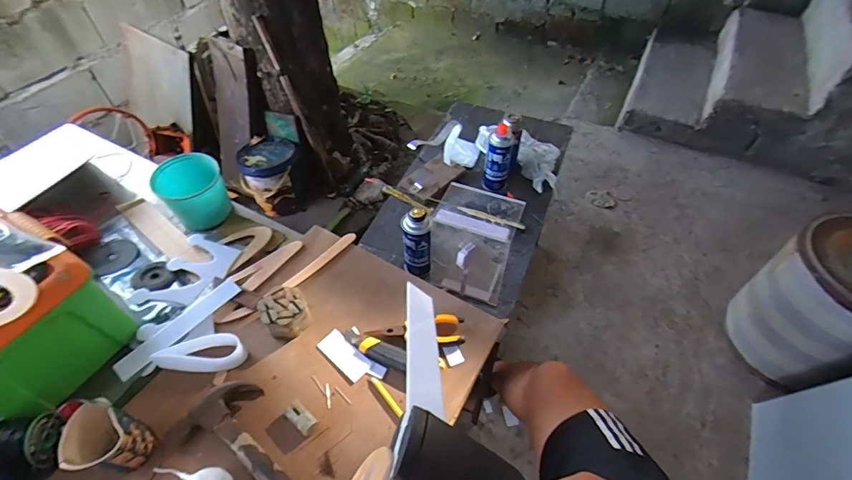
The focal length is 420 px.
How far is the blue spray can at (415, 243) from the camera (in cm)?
91.6
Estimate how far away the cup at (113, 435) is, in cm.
54.4
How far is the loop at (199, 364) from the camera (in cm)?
65.1
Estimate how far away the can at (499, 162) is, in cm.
111.1
